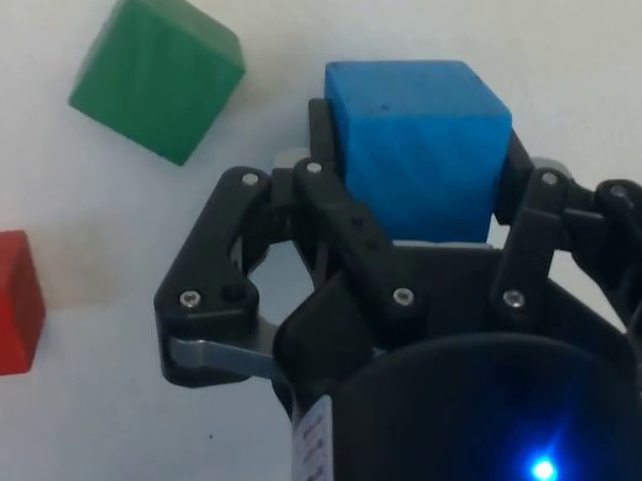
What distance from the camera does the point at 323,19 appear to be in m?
0.330

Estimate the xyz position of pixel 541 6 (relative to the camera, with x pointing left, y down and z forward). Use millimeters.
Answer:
(-101, -106, 343)

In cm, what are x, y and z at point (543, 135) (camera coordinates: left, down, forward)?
(-11.1, -5.3, 37.6)

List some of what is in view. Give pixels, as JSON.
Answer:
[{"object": "blue cube", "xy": [421, 142]}]

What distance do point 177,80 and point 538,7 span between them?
0.559ft

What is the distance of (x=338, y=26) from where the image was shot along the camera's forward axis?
33.3 cm

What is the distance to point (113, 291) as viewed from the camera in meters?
0.383

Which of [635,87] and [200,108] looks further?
[635,87]

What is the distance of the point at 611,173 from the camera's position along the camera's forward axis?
394 mm

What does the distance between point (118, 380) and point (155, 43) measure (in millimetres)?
210

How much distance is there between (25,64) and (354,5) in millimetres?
144

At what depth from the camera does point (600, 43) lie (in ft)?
1.169

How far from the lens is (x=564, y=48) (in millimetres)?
354

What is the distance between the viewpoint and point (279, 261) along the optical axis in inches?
15.34

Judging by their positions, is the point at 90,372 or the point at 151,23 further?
the point at 90,372

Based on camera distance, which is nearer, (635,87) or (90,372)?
(635,87)

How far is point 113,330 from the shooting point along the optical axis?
1.297 feet
